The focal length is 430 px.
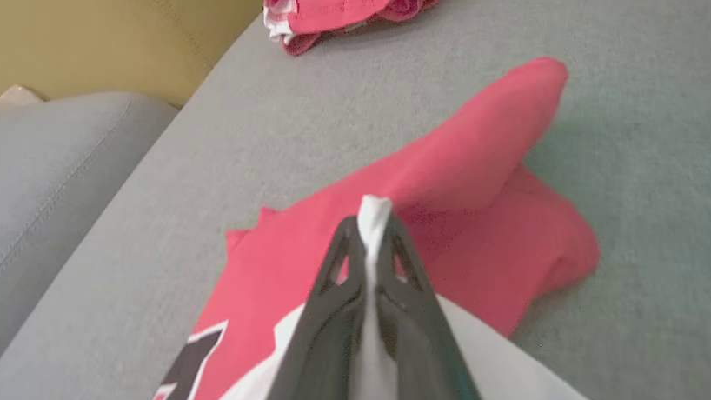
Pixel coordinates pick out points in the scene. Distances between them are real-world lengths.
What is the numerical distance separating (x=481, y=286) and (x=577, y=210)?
0.066 metres

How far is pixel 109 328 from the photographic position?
0.234m

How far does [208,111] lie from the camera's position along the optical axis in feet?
1.224

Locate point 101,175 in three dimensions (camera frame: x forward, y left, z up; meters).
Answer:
(0.511, 0.304, 0.030)

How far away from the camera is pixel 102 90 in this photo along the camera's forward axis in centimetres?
68.2

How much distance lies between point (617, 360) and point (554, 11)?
23.2cm

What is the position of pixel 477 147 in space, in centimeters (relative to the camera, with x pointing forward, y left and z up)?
(14.0, -4.1, 1.8)

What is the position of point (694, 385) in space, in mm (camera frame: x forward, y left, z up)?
(130, -109, -60)

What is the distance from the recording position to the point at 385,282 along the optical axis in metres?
0.082

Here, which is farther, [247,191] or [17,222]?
[17,222]

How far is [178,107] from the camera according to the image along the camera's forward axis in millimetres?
661

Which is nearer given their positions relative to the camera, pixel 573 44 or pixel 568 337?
pixel 568 337

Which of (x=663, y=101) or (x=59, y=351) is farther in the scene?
(x=59, y=351)

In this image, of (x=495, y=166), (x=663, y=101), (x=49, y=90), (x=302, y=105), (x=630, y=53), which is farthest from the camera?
(x=49, y=90)

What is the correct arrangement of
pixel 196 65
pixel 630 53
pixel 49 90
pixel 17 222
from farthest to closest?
pixel 49 90
pixel 196 65
pixel 17 222
pixel 630 53

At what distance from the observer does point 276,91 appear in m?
0.333

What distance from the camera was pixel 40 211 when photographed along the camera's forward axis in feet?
1.521

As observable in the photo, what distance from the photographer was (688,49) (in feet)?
0.734

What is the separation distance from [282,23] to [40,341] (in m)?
0.278

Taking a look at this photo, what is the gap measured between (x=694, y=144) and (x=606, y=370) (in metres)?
0.119

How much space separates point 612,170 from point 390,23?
0.215 m

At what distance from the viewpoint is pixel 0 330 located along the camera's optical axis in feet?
1.344

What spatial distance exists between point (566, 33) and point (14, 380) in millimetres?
394
